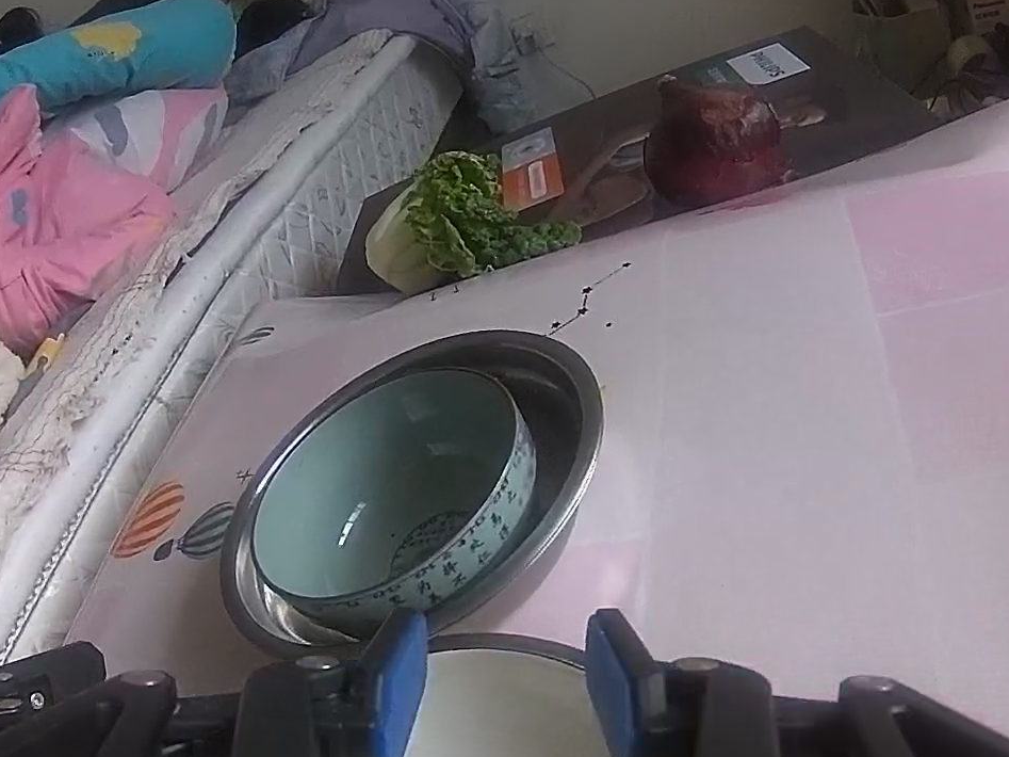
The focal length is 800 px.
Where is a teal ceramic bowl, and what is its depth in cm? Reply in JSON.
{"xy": [404, 495], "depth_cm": 33.7}
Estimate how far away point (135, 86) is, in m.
0.993
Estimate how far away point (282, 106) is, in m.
1.099
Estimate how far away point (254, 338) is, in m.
0.616
